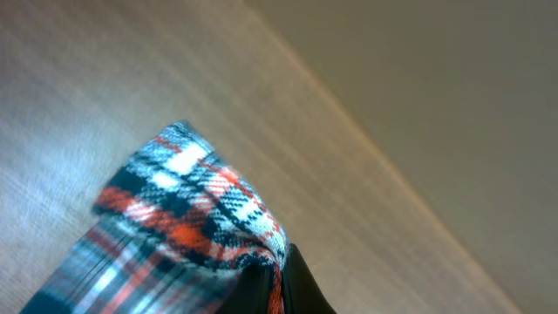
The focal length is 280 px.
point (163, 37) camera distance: 26.8 centimeters
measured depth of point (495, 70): 21.1 centimeters
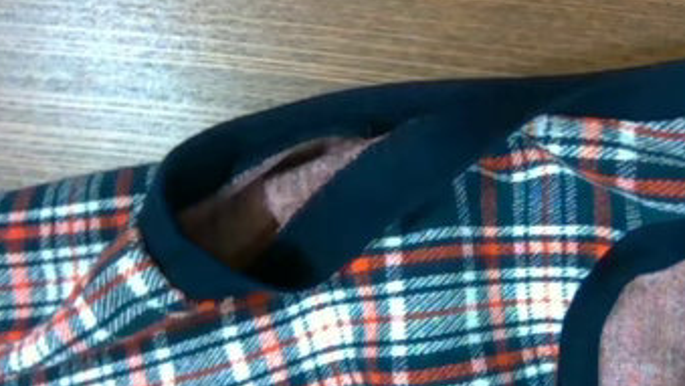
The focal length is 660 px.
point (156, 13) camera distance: 25.3 centimeters
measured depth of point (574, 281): 21.5 centimeters
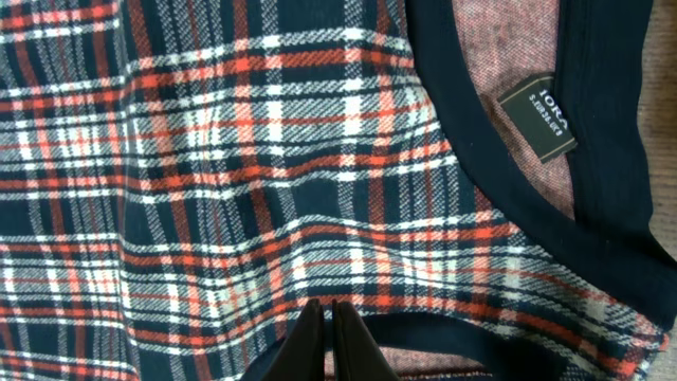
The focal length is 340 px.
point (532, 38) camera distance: 13.0 centimeters
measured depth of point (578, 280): 12.0 centimeters
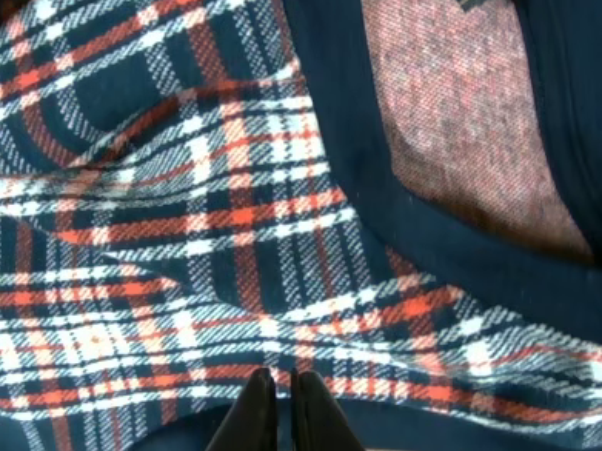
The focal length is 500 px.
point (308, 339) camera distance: 15.8 centimeters
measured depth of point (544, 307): 12.5 centimeters
